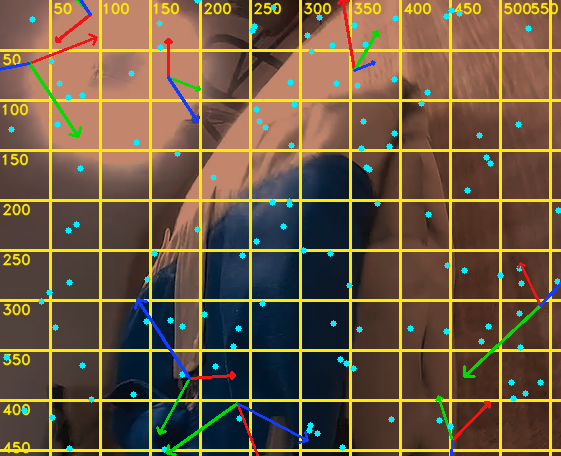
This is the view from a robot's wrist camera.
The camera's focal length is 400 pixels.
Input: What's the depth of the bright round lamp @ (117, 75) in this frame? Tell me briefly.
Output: About 67.6 cm.
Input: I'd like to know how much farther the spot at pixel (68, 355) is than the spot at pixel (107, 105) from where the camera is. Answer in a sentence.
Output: The gap is 149.7 cm.
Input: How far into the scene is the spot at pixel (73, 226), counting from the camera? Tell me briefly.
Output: 240.0 cm.
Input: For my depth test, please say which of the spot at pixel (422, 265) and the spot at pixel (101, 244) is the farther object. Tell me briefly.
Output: Looks like the spot at pixel (101, 244).
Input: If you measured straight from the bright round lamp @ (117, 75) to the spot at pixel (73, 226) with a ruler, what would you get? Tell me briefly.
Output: About 203.6 cm.
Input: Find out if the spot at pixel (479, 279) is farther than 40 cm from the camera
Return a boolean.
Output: False
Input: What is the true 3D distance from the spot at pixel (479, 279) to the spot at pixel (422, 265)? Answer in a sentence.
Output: That's roughly 2.7 cm.
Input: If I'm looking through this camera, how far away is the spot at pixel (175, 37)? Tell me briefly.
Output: Approximately 68.3 cm.
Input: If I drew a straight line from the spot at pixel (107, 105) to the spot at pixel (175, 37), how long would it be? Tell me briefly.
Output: Straight line: 17.9 cm.
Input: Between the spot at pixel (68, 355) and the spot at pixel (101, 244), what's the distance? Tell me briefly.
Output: 75.5 cm
